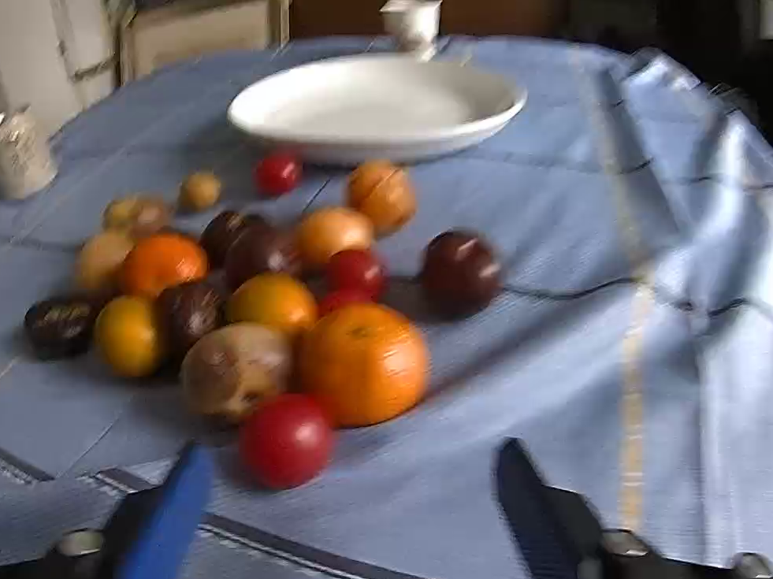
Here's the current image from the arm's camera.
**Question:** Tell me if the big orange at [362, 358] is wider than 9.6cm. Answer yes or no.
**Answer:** no

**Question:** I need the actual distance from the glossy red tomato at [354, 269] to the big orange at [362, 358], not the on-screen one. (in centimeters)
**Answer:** The distance is about 7.0cm.

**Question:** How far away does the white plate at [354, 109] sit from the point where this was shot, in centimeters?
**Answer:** Estimated at 43.8cm.

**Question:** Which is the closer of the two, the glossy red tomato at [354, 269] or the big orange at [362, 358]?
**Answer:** The big orange, it seems.

